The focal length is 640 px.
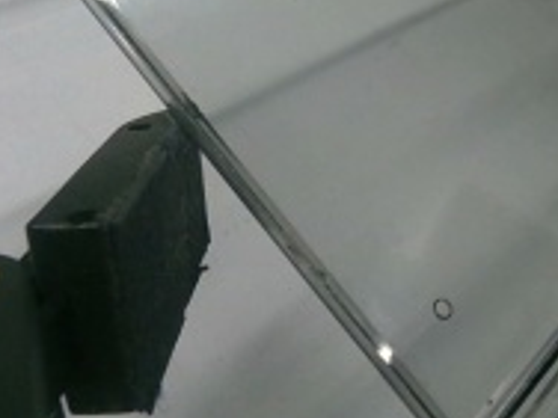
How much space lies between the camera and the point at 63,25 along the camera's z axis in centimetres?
17.0

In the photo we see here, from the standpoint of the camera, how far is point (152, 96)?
0.530 ft

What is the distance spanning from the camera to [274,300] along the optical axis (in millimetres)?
134

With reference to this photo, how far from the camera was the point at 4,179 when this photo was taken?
0.140 metres

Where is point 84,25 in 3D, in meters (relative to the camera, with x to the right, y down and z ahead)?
(-0.050, -0.048, 0.172)

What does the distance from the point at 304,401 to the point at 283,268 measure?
0.090 ft

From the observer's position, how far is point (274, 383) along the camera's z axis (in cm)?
12.5

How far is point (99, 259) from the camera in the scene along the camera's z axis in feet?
0.206

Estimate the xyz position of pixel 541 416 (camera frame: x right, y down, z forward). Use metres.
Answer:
(0.035, 0.028, 0.083)

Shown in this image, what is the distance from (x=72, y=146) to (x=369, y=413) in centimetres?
8.6

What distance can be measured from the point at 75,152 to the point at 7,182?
1.5cm

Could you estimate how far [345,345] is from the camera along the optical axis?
0.129 meters

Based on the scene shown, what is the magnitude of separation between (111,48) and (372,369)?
0.339 feet

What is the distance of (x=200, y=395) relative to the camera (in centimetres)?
12.1

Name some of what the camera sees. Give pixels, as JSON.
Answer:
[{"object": "lid", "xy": [381, 63]}]
